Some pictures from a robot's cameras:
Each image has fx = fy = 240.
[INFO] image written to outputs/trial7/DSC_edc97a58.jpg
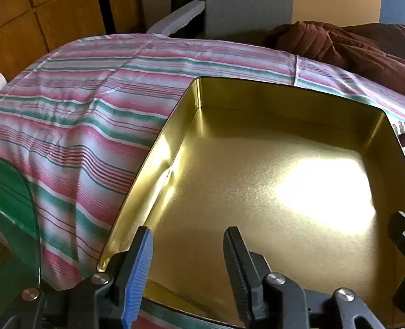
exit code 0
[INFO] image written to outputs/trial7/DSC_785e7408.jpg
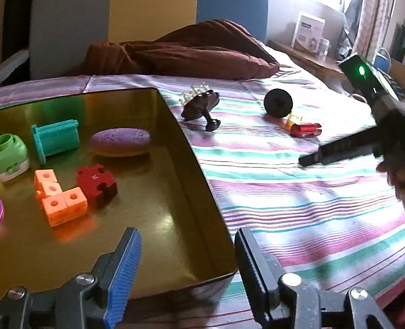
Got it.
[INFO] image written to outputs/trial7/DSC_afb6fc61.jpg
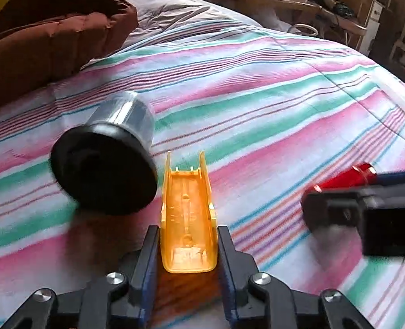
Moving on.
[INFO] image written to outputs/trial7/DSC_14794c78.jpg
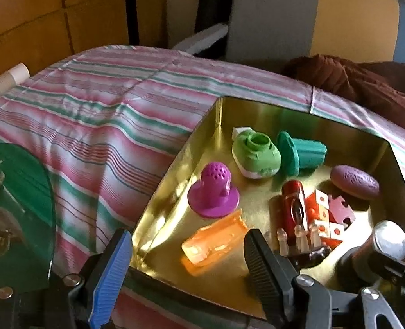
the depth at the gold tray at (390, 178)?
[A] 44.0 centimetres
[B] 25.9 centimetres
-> [B] 25.9 centimetres
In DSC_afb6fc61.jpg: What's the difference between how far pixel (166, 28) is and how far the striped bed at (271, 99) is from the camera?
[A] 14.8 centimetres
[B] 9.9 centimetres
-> [A] 14.8 centimetres
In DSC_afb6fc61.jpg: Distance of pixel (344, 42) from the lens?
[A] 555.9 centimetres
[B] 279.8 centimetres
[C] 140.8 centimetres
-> [C] 140.8 centimetres
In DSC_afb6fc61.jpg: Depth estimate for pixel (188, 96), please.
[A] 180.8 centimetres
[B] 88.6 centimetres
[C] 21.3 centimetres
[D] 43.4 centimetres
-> [C] 21.3 centimetres
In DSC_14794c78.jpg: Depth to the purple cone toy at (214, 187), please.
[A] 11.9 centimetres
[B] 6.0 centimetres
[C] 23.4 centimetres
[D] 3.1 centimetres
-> [C] 23.4 centimetres
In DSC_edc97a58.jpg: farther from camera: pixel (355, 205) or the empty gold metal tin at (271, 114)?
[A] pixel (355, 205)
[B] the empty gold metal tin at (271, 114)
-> [B] the empty gold metal tin at (271, 114)
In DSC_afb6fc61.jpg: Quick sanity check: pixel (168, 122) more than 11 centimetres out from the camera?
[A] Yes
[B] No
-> [A] Yes
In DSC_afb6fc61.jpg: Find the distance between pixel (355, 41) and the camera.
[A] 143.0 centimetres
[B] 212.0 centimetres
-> [A] 143.0 centimetres
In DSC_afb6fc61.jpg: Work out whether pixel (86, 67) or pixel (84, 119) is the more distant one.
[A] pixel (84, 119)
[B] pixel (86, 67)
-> [B] pixel (86, 67)
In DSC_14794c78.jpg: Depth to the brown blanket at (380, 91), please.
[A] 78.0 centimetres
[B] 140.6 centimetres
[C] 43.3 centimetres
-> [C] 43.3 centimetres
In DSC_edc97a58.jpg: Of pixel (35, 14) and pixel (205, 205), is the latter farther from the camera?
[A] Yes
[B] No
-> [B] No
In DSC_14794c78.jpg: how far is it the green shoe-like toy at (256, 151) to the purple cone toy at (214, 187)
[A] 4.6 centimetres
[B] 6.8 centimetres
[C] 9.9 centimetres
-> [B] 6.8 centimetres
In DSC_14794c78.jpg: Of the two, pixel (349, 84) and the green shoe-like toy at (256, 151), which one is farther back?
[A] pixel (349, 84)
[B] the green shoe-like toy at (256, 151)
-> [A] pixel (349, 84)
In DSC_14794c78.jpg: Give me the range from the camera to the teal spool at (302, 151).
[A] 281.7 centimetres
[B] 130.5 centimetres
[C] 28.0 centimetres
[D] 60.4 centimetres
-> [C] 28.0 centimetres
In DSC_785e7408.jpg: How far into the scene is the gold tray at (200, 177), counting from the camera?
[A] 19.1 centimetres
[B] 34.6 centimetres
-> [A] 19.1 centimetres
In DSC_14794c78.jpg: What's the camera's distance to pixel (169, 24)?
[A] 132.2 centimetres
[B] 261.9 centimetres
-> [A] 132.2 centimetres
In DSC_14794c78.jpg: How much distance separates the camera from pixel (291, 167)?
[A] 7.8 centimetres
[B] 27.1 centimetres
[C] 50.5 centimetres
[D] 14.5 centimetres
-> [B] 27.1 centimetres
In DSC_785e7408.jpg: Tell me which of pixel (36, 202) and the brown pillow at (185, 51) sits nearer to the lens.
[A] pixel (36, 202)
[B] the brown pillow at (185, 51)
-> [A] pixel (36, 202)
